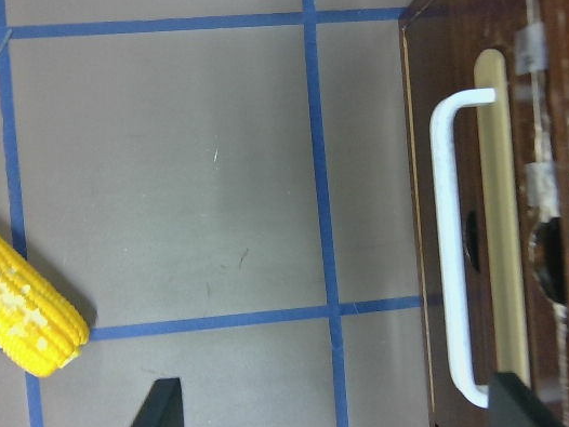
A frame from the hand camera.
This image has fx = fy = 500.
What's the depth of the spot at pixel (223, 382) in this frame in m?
0.412
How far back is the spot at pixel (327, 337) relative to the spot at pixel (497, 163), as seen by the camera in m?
0.160
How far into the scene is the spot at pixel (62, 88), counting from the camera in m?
0.393
